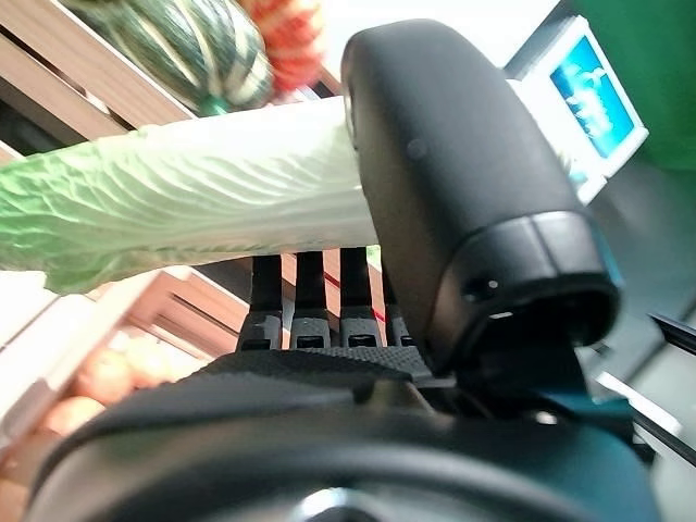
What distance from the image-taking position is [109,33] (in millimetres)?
374

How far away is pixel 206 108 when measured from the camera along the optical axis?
16.71 inches

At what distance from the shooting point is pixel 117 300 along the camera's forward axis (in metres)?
0.383

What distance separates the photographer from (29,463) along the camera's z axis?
0.900ft

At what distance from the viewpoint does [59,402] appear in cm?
34.4
